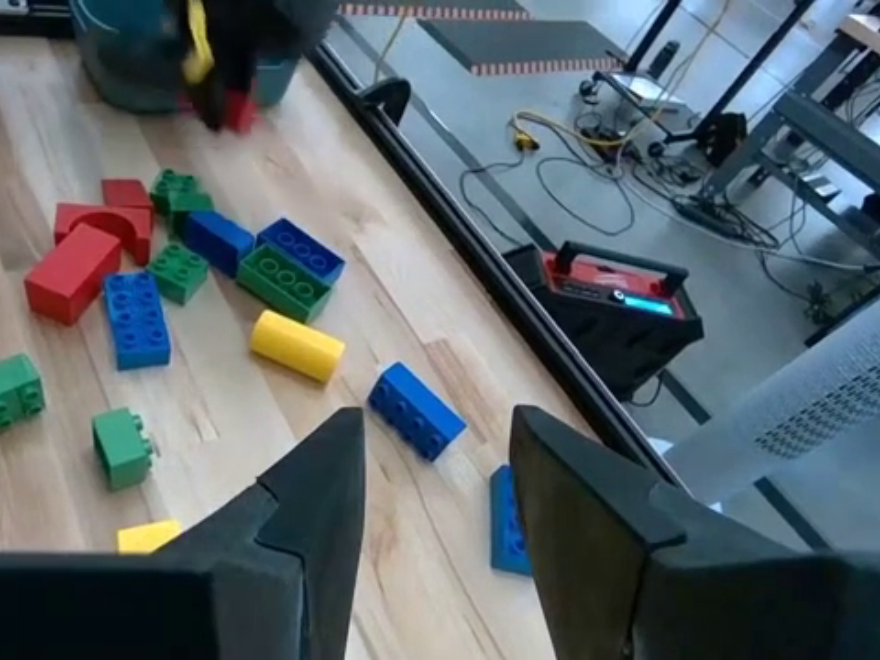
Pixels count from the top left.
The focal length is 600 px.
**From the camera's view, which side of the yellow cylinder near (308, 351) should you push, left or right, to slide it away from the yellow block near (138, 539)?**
left

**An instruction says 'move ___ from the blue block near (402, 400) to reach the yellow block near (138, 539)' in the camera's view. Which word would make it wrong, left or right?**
right

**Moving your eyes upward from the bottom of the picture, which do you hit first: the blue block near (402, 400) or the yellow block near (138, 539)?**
the yellow block

